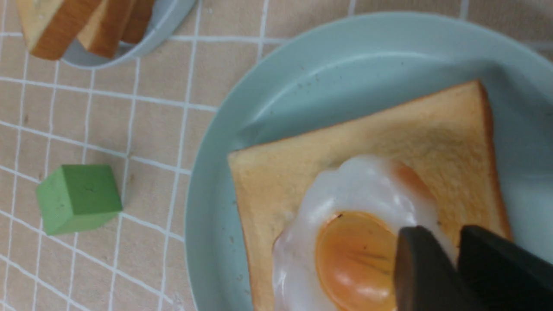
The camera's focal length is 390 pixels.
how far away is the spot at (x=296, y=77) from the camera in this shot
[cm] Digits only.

19.1

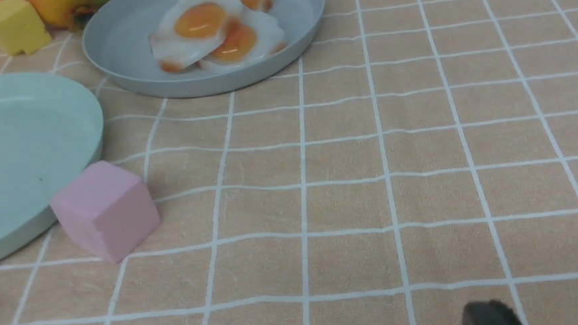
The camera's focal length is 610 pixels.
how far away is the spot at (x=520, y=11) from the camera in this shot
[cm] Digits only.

44.7

